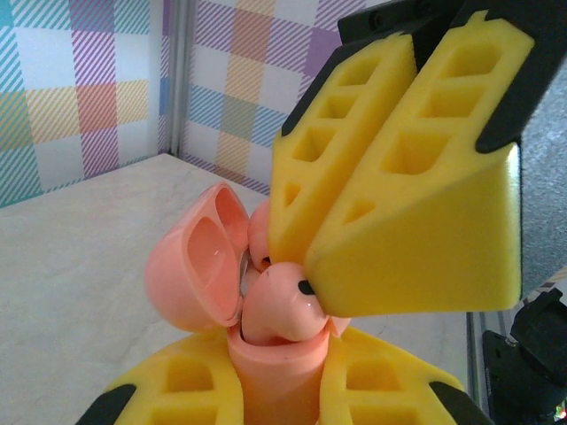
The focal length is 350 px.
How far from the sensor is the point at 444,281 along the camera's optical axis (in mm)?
59

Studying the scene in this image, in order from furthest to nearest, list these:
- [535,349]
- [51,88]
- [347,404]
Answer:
[51,88] → [535,349] → [347,404]

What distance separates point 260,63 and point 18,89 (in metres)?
0.437

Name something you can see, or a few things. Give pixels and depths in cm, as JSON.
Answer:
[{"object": "charging case", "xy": [270, 361], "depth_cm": 6.5}, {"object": "pinkish-orange earbud", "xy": [279, 306], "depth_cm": 6.3}]

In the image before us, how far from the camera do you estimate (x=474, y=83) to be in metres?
0.060

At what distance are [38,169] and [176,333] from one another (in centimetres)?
41.0

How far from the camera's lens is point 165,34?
0.749m

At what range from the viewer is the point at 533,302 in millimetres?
375

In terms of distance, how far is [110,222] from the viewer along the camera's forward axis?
0.564m

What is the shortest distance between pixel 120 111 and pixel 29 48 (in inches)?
8.16

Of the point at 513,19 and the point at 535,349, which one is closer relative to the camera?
the point at 513,19

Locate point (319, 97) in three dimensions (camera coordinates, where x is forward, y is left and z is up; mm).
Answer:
(91, -11, 30)

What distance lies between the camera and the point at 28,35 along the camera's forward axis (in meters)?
0.509

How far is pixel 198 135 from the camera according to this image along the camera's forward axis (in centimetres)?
87.0

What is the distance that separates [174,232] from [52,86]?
64.5 centimetres

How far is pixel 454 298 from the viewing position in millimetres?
61

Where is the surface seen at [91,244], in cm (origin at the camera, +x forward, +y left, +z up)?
(50.8, 27.5, -4.6)

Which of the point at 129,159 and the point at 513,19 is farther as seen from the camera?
the point at 129,159
